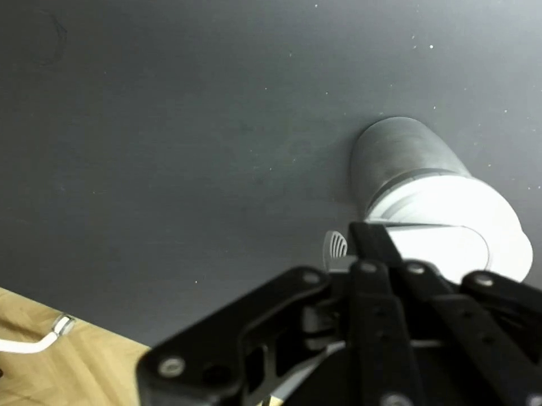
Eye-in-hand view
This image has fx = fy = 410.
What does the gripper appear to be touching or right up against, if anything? A grey container with a white lid
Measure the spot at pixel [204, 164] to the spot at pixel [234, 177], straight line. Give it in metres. Approx. 0.038 m
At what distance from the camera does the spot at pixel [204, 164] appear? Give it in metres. Approx. 0.495 m
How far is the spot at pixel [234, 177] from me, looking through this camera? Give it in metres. Approx. 0.493 m
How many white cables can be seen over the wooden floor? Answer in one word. One
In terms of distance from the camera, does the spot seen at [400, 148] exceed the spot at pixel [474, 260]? Yes
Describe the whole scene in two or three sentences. A black robotic gripper reaches in from the bottom of the view over a dark, speckled surface. At its fingertips, on the right, is a rounded grey container with a white top. In the bottom-left corner, a light wooden floor shows beyond the edge of the surface, with a white cable across it.
